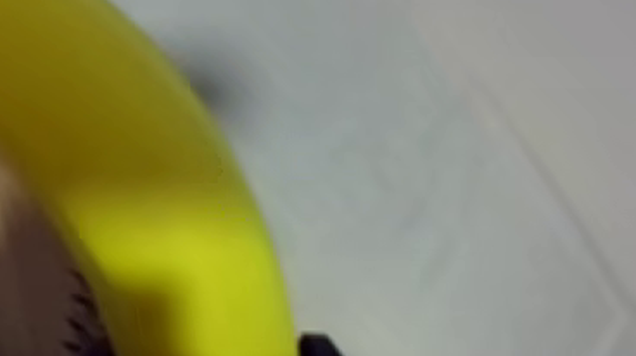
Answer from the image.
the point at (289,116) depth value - 37.9 centimetres
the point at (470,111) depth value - 43.7 centimetres
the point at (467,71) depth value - 43.9 centimetres
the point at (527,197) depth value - 45.0 centimetres
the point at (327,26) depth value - 39.7 centimetres
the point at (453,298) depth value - 41.4 centimetres
